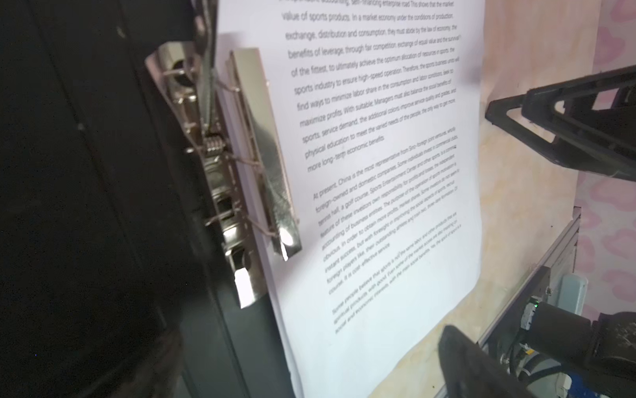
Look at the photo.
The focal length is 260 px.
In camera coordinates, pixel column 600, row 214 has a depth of 55.1 cm.
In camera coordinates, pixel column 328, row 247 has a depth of 14.2 cm.
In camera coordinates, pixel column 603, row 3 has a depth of 46.2 cm.
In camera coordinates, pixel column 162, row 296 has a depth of 9.9 cm.
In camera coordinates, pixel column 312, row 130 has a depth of 12.1 cm.
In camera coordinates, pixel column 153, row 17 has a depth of 8.2 cm.
